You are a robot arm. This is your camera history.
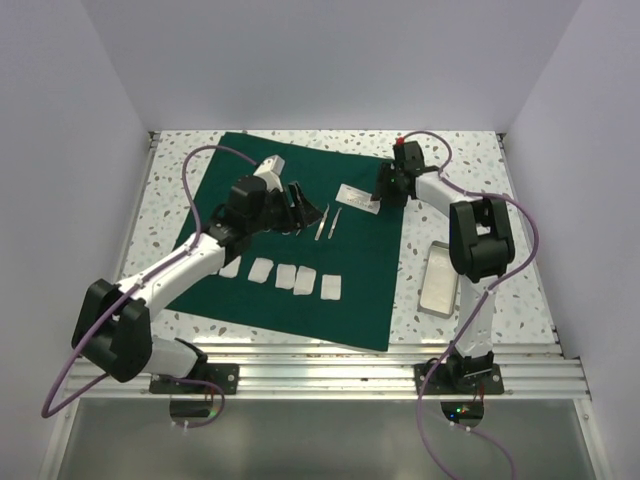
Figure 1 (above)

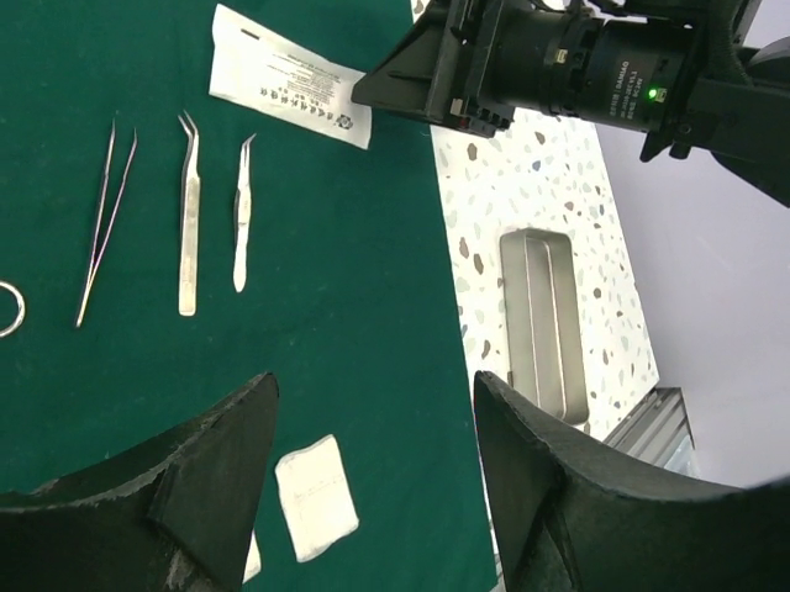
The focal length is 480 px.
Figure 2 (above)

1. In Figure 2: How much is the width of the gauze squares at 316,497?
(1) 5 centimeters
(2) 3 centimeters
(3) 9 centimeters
1
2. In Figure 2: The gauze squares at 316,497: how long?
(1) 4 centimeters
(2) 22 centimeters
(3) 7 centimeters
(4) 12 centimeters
3
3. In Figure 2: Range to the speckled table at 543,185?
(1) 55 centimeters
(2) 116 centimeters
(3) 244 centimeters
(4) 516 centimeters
1
